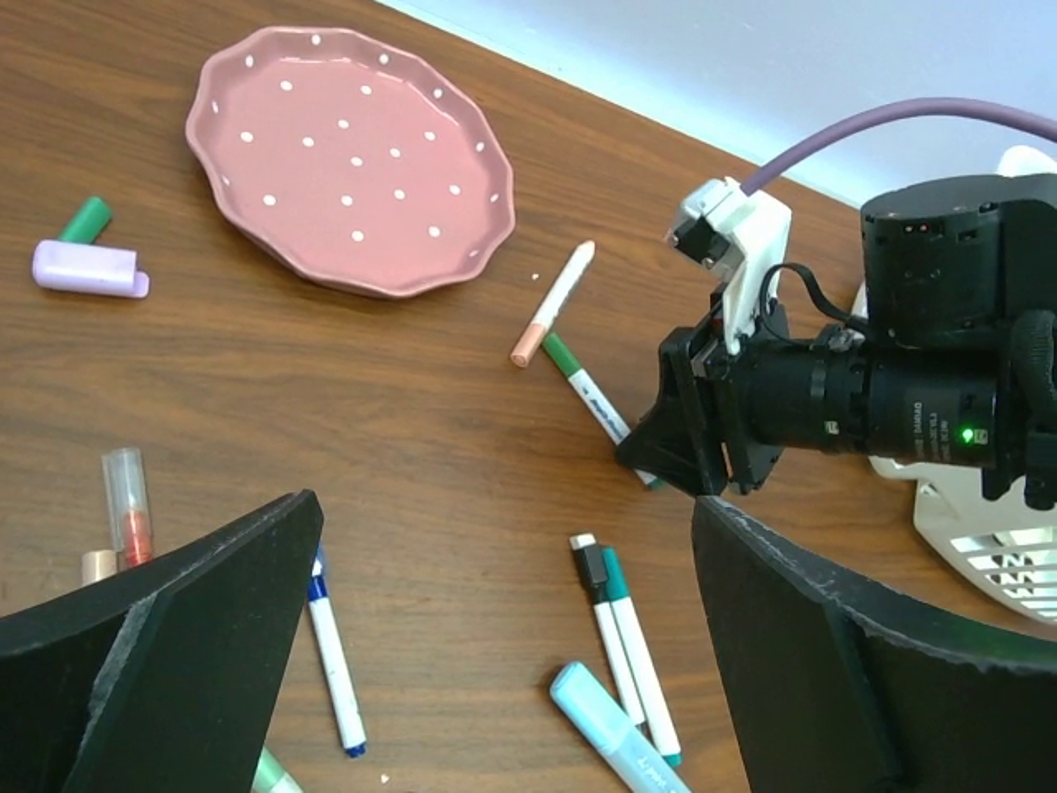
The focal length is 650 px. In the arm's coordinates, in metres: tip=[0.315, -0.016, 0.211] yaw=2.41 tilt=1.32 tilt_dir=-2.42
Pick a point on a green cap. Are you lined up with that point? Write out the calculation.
Green cap: at (555, 347)
Going straight down, the gripper lands at: (341, 614)
Error right in the picture ≈ 0.113 m
Error up in the picture ≈ 0.173 m
Picture right, in the arm's axes = (cos(yaw), sin(yaw)) = (cos(2.41), sin(2.41)) = (-0.744, 0.668)
Picture up, in the arm's axes = (-sin(yaw), cos(yaw)) = (-0.668, -0.744)
Move = error right × picture right + error up × picture up = 0.113 × (-0.744, 0.668) + 0.173 × (-0.668, -0.744) = (-0.200, -0.053) m
Goal = tip + move = (0.315, -0.016) + (-0.200, -0.053) = (0.115, -0.069) m
Distance to move = √((-0.200)² + (-0.053)²) = 0.207 m
Lined up (within 0.02 m)? 0.207 ≥ 0.02, so no
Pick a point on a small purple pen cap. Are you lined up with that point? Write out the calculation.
Small purple pen cap: at (63, 265)
Going straight down, the gripper lands at: (341, 614)
Error right in the picture ≈ -0.150 m
Error up in the picture ≈ 0.143 m
Picture right, in the arm's axes = (cos(yaw), sin(yaw)) = (cos(2.41), sin(2.41)) = (-0.744, 0.668)
Picture up, in the arm's axes = (-sin(yaw), cos(yaw)) = (-0.668, -0.744)
Move = error right × picture right + error up × picture up = -0.150 × (-0.744, 0.668) + 0.143 × (-0.668, -0.744) = (0.016, -0.207) m
Goal = tip + move = (0.315, -0.016) + (0.016, -0.207) = (0.331, -0.223) m
Distance to move = √(0.016² + (-0.207)²) = 0.208 m
Lined up (within 0.02 m)? 0.208 ≥ 0.02, so no
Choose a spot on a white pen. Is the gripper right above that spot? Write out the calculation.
White pen: at (582, 256)
Going straight down, the gripper lands at: (341, 614)
Error right in the picture ≈ 0.134 m
Error up in the picture ≈ 0.252 m
Picture right, in the arm's axes = (cos(yaw), sin(yaw)) = (cos(2.41), sin(2.41)) = (-0.744, 0.668)
Picture up, in the arm's axes = (-sin(yaw), cos(yaw)) = (-0.668, -0.744)
Move = error right × picture right + error up × picture up = 0.134 × (-0.744, 0.668) + 0.252 × (-0.668, -0.744) = (-0.268, -0.098) m
Goal = tip + move = (0.315, -0.016) + (-0.268, -0.098) = (0.047, -0.114) m
Distance to move = √((-0.268)² + (-0.098)²) = 0.285 m
Lined up (within 0.02 m)? 0.285 ≥ 0.02, so no
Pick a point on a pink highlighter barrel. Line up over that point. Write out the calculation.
Pink highlighter barrel: at (123, 466)
Going straight down, the gripper lands at: (341, 614)
Error right in the picture ≈ -0.105 m
Error up in the picture ≈ 0.055 m
Picture right, in the arm's axes = (cos(yaw), sin(yaw)) = (cos(2.41), sin(2.41)) = (-0.744, 0.668)
Picture up, in the arm's axes = (-sin(yaw), cos(yaw)) = (-0.668, -0.744)
Move = error right × picture right + error up × picture up = -0.105 × (-0.744, 0.668) + 0.055 × (-0.668, -0.744) = (0.041, -0.111) m
Goal = tip + move = (0.315, -0.016) + (0.041, -0.111) = (0.356, -0.127) m
Distance to move = √(0.041² + (-0.111)²) = 0.118 m
Lined up before the move (within 0.02 m)? 0.118 ≥ 0.02, so no
